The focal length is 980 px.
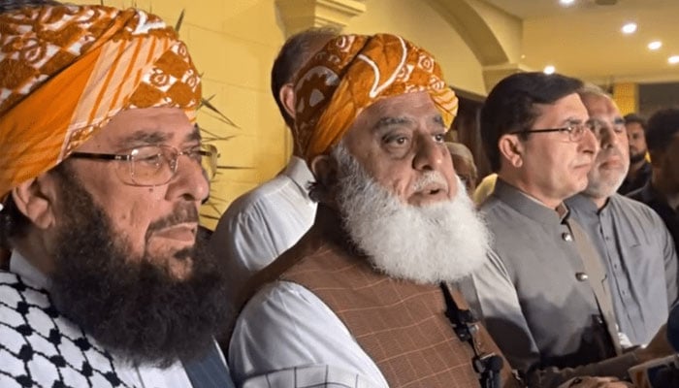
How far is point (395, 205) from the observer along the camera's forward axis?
6.59 feet

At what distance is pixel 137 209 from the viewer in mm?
1490

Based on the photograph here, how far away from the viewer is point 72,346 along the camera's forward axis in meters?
1.40

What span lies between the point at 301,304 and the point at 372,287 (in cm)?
22

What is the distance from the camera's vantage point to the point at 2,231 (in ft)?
4.91

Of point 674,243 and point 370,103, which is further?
point 674,243

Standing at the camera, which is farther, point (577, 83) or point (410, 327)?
point (577, 83)

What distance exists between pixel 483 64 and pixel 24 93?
731 cm

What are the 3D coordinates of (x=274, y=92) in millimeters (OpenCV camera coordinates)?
(-204, -316, 3066)

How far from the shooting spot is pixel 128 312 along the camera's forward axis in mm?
1462

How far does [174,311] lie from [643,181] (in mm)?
3599

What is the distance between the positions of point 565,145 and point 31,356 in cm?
168

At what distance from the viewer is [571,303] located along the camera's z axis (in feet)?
7.88

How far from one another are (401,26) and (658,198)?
12.0 ft

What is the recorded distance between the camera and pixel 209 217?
4418 mm

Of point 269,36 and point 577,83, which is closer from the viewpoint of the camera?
point 577,83

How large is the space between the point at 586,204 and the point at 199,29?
2273 millimetres

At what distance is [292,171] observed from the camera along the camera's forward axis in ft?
8.91

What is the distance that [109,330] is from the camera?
1.43 metres

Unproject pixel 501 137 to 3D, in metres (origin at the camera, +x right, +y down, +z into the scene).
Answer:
(0.44, -0.15, 2.67)

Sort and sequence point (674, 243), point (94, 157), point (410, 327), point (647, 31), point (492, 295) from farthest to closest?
point (647, 31), point (674, 243), point (492, 295), point (410, 327), point (94, 157)

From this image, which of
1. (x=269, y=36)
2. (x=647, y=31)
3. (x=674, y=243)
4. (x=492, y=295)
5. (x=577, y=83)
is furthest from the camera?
(x=647, y=31)

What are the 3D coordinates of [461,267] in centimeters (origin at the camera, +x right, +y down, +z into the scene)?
(26, 15, 207)
